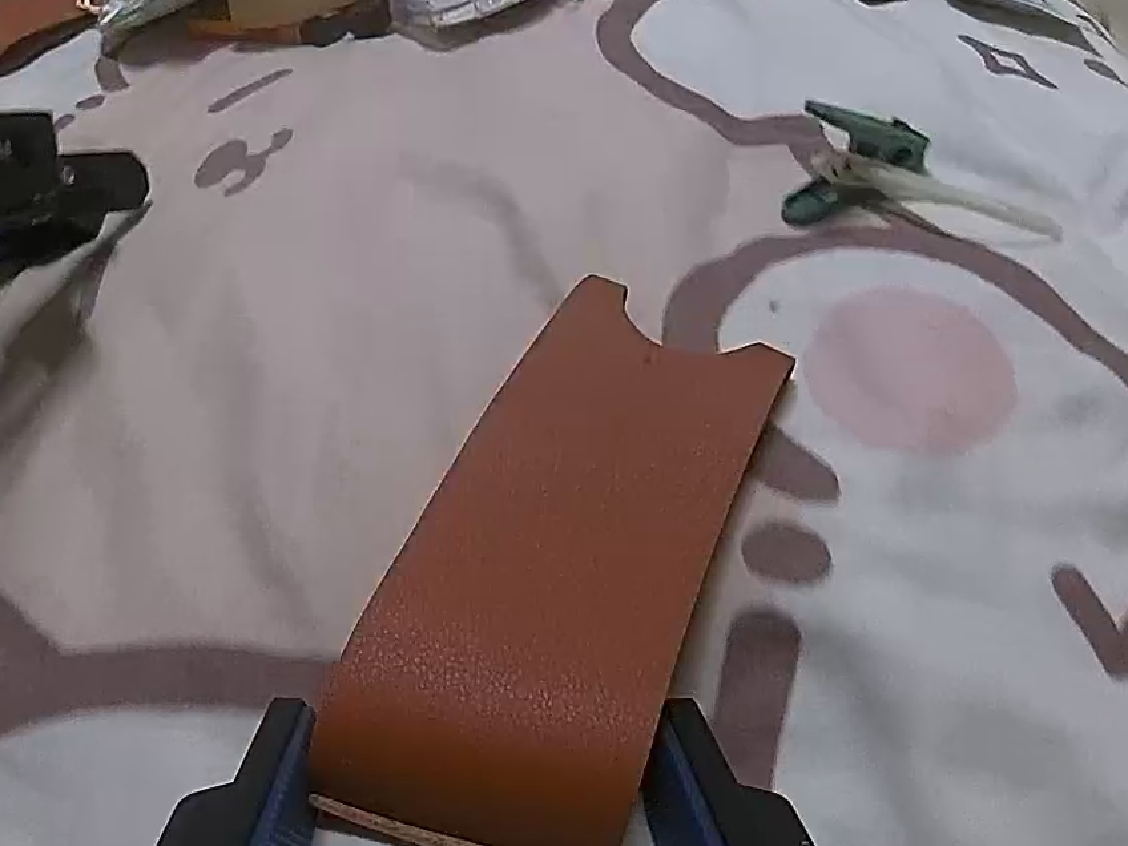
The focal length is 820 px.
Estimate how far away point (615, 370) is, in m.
0.144
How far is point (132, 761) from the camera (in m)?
0.119
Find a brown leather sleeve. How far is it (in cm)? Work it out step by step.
Position in the image: (567, 555)
Endpoints: (412, 530), (689, 630)
Size in pixels = √((689 − 412)² + (630 − 530)²) = 294 px
Actual size ≈ 4.3 cm
Depth = focal length × actual size ÷ size in pixels = 820 × 4.3 ÷ 294 = 12.0 cm
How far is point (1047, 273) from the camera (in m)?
0.152
